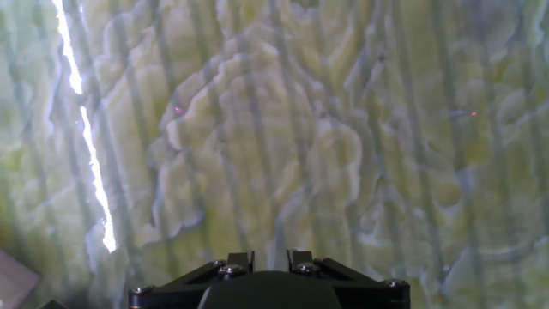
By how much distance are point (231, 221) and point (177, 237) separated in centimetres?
6.1

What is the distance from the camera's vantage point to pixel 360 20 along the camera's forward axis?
39.5 centimetres

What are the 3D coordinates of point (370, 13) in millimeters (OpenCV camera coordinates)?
(94, -139, 394)

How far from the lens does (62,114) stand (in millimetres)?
410

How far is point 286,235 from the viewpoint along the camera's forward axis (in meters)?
0.42

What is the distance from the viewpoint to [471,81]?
0.40m

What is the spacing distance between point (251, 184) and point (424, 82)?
0.680 feet

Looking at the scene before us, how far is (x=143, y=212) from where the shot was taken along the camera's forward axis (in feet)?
1.37

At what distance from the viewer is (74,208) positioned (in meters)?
0.42

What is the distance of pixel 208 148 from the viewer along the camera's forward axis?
0.41m

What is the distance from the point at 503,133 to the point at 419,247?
0.15 meters

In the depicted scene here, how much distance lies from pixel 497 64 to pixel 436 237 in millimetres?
188

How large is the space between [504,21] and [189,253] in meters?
0.41

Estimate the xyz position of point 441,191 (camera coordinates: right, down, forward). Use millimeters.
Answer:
(172, 43, 408)

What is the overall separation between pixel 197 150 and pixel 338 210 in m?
0.16

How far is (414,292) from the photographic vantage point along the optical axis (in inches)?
16.43

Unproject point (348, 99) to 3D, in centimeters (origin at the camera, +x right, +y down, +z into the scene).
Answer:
(7.4, -5.3, 40.2)

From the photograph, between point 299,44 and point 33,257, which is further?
point 33,257

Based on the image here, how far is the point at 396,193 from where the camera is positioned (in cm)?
40.9
